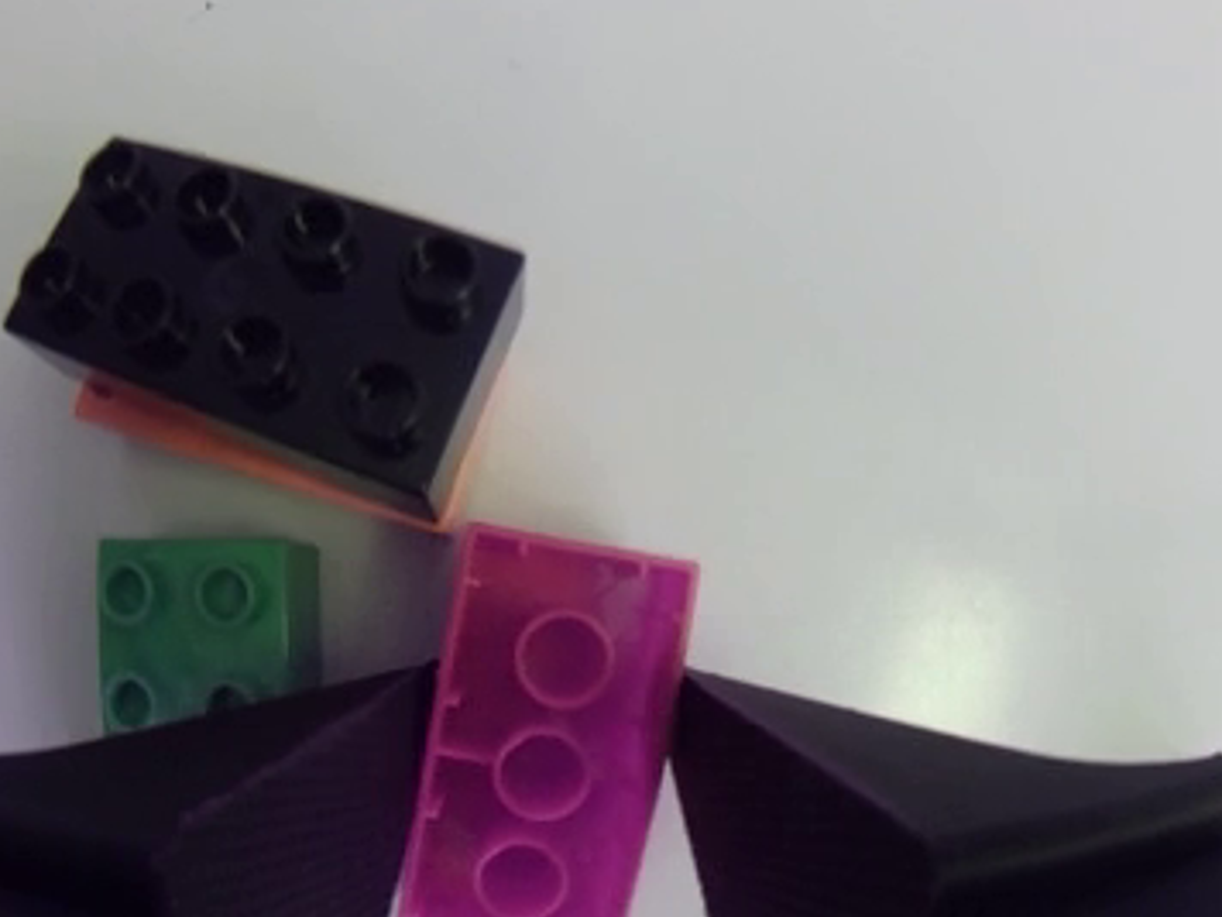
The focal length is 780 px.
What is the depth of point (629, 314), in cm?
12.9
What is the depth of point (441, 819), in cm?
12.7
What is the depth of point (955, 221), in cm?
13.5
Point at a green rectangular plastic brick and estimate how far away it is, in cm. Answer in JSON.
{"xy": [207, 602], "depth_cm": 10.1}
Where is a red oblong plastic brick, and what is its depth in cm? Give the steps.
Position in the image: (537, 774)
Edges: (428, 738), (661, 782)
Size in pixels = √((661 - 428)² + (782 - 738)²) = 237 px
Real size ≈ 4.0 cm
Depth = focal length · real size / size in pixels = 780 · 4.0 / 237 = 13.2 cm
